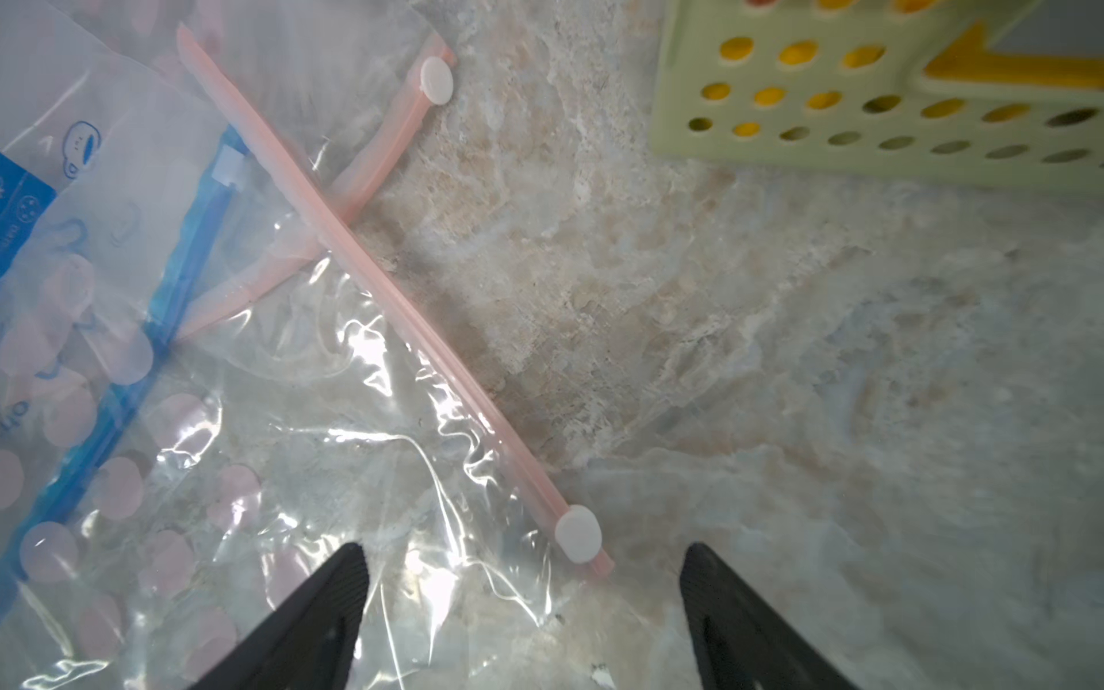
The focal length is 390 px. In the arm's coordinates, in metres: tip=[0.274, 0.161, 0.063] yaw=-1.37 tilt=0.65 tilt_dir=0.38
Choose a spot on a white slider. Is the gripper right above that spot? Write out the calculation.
White slider: pixel (579, 533)
Spot straight below the gripper: (548, 514)
Gap right in the picture ≈ 0.011 m
Gap up in the picture ≈ -0.004 m
Picture right, in the arm's axes = (cos(yaw), sin(yaw)) = (cos(-1.37), sin(-1.37)) = (0.199, -0.980)
Picture up, in the arm's axes = (-sin(yaw), cos(yaw)) = (0.980, 0.199)
Move = gap right × picture right + gap up × picture up = 0.011 × (0.199, -0.980) + (-0.004) × (0.980, 0.199) = (-0.002, -0.012) m
New position = tip + move = (0.274, 0.161) + (-0.002, -0.012) = (0.272, 0.149) m
Distance to move = √((-0.002)² + (-0.012)²) = 0.012 m
Lined up (within 0.02 m)? 0.012 < 0.02, so yes
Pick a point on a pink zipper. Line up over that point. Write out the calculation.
Pink zipper: pixel (418, 340)
Spot straight below the gripper: (548, 514)
Gap right in the picture ≈ -0.047 m
Gap up in the picture ≈ 0.060 m
Picture right, in the arm's axes = (cos(yaw), sin(yaw)) = (cos(-1.37), sin(-1.37)) = (0.199, -0.980)
Picture up, in the arm's axes = (-sin(yaw), cos(yaw)) = (0.980, 0.199)
Move = gap right × picture right + gap up × picture up = -0.047 × (0.199, -0.980) + 0.060 × (0.980, 0.199) = (0.049, 0.058) m
New position = tip + move = (0.274, 0.161) + (0.049, 0.058) = (0.323, 0.219) m
Distance to move = √(0.049² + 0.058²) = 0.076 m
Lined up already (within 0.02 m)? 0.076 ≥ 0.02, so no
